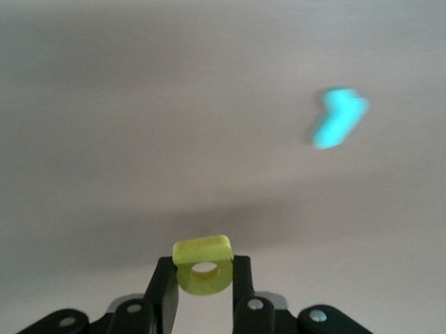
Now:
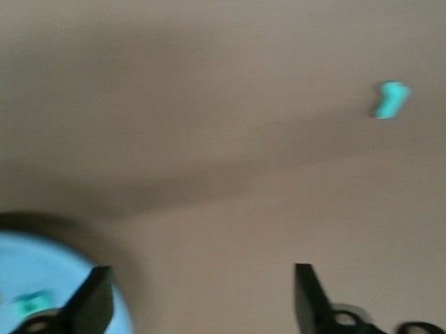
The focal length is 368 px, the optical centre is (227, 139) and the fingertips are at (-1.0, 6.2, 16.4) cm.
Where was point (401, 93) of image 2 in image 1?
[353, 109]
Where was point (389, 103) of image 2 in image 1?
[335, 123]
